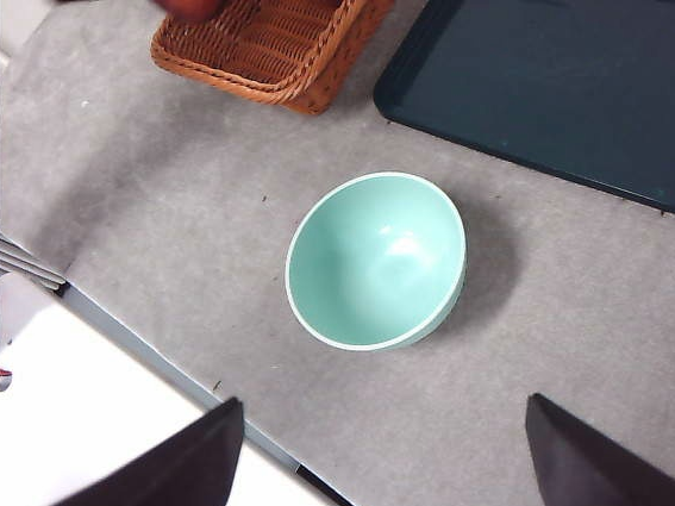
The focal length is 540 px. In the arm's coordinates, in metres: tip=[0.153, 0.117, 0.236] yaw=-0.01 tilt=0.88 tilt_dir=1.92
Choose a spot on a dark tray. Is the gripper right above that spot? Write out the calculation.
Dark tray: pixel (564, 94)
Spot straight below the gripper: (531, 488)
Offset right in the image ≈ 0.052 m
Offset up in the image ≈ 0.262 m
Image right, in the arm's axes = (cos(yaw), sin(yaw)) = (cos(-0.01), sin(-0.01)) = (1.000, -0.010)
Image up, in the arm's axes = (-sin(yaw), cos(yaw)) = (0.010, 1.000)
Move = offset right · image right + offset up · image up = 0.052 · (1.000, -0.010) + 0.262 · (0.010, 1.000) = (0.055, 0.261) m
Target = tip + move = (0.153, 0.117) + (0.055, 0.261) = (0.208, 0.378) m
Length of the move = √(0.055² + 0.261²) = 0.267 m
Lined up (within 0.02 m)? 0.267 ≥ 0.02, so no
